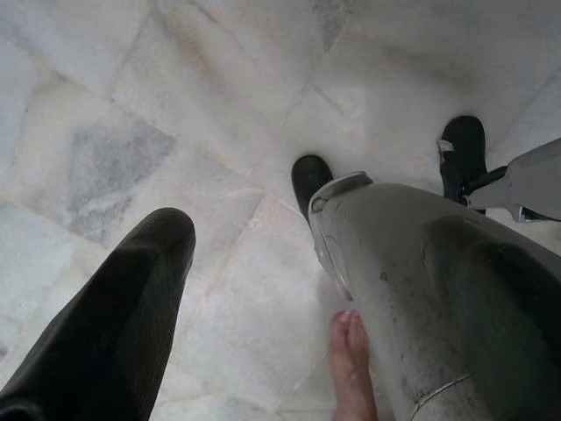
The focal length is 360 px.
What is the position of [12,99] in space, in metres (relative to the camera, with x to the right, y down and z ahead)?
(-0.448, -0.182, 0.589)

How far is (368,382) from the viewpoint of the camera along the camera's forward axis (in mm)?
553

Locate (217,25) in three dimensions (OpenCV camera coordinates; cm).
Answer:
(-10.3, -28.7, 55.5)

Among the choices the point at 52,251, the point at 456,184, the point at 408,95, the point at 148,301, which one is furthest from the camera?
the point at 52,251

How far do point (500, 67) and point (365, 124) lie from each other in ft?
0.739

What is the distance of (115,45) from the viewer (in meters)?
0.562

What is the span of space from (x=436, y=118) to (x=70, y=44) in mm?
600

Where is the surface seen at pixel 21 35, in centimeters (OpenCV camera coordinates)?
(-41.9, -27.8, 56.9)

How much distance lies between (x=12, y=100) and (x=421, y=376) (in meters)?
0.727

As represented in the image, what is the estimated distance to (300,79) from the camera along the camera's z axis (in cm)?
56.5

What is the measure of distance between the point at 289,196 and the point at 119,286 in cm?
54.2

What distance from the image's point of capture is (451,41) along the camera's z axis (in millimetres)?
549

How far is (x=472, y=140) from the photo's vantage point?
1.806 ft

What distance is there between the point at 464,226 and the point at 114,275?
0.081 metres

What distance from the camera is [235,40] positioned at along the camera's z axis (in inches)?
21.94

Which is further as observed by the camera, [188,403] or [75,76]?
[188,403]

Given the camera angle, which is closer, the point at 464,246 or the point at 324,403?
the point at 464,246

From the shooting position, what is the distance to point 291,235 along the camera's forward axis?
0.618 meters

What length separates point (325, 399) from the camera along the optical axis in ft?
2.221

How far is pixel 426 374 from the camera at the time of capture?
97 mm

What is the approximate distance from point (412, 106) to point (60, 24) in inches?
22.61

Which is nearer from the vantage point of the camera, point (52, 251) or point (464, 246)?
point (464, 246)

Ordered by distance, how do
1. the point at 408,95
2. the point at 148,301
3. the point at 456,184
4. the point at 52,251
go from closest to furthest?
the point at 148,301
the point at 456,184
the point at 408,95
the point at 52,251
